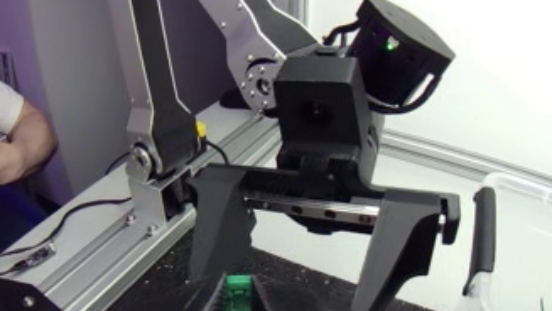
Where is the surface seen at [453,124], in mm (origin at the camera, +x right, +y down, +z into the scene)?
(340, -64, 681)

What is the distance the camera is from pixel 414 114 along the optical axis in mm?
711

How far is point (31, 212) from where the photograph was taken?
107.2 centimetres

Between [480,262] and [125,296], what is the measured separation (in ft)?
1.211

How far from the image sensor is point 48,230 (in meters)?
0.505

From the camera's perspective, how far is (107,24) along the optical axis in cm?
134.7

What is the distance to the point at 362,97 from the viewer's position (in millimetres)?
211

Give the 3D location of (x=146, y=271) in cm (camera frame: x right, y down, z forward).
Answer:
(-15.8, 14.1, 43.5)

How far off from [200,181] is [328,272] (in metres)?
0.292

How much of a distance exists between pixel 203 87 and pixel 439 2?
1620mm

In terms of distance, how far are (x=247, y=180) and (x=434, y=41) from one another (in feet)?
0.482

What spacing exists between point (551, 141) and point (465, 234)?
27.9 centimetres

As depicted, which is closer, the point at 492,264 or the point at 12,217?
the point at 492,264

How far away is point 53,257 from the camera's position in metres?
0.456

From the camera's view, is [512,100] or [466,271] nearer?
[466,271]

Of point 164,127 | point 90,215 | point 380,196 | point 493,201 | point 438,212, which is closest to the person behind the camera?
point 438,212

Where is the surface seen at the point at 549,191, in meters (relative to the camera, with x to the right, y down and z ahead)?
(0.258, 0.028, 0.293)

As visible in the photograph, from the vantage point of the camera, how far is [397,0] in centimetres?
63.1

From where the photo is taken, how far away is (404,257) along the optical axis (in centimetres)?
18.7

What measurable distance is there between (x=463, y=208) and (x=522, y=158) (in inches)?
7.42

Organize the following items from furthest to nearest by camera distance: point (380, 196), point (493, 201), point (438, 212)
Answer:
point (493, 201)
point (380, 196)
point (438, 212)

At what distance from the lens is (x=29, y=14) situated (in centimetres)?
104.9
